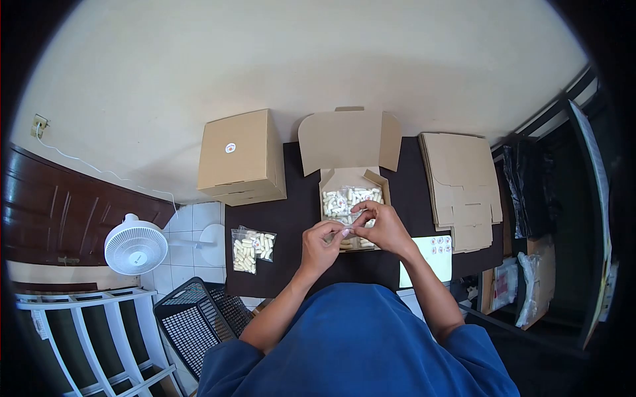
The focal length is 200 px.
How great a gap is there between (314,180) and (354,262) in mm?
295

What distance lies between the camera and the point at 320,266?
0.392 m

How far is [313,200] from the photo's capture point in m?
0.672

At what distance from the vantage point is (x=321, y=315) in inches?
13.20

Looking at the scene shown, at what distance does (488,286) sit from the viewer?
29.62 inches

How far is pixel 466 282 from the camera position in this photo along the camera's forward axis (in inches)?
40.61

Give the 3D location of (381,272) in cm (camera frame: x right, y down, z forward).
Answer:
(21.9, 20.1, 61.3)

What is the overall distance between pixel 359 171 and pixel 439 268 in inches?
17.17

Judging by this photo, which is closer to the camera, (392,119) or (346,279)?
(392,119)

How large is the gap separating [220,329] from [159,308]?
1.178 feet

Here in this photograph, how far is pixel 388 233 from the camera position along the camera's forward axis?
359 mm

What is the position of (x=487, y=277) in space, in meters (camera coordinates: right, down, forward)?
(0.948, 0.365, 0.763)

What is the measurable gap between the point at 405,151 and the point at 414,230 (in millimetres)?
283

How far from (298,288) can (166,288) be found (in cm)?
164.0

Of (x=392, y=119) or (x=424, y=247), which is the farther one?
(x=424, y=247)

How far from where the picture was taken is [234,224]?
2.184 ft

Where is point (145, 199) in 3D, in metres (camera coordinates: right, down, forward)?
(-1.690, -0.109, 1.528)

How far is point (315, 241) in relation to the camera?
1.287 feet

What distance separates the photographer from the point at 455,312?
0.958 feet

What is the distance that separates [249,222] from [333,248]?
377mm
